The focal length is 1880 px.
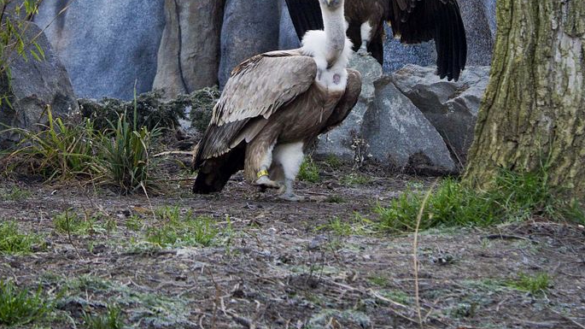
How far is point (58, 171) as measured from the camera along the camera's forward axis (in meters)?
13.4

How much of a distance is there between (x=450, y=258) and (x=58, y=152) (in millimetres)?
6119

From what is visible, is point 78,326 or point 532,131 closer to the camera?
point 78,326

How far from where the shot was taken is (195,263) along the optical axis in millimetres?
7413

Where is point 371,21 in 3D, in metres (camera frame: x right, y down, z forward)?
(0.79, -1.43, 18.85)

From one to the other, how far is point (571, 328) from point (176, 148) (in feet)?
36.3

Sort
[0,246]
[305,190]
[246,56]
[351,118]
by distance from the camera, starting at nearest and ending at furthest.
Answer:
[0,246]
[305,190]
[351,118]
[246,56]

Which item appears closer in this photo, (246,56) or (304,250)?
(304,250)

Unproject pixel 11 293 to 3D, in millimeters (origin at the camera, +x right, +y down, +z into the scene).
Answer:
(-919, 422, 6146)

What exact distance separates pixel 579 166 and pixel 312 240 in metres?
1.30

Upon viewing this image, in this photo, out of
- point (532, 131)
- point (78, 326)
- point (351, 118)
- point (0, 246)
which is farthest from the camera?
point (351, 118)

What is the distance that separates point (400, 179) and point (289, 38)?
813 centimetres

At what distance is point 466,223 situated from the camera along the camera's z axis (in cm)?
891

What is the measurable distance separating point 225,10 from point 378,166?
28.3 ft

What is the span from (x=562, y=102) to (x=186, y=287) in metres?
2.82

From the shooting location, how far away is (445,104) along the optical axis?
17.9 meters

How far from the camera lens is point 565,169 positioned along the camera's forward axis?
348 inches

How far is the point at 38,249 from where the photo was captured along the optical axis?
307 inches

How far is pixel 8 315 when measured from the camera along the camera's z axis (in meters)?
6.00

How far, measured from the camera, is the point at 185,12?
84.9 feet

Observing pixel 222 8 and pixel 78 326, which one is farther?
pixel 222 8

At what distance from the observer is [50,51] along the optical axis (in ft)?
51.2

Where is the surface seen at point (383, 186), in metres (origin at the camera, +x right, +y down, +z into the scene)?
(0.73, 0.18, 15.27)
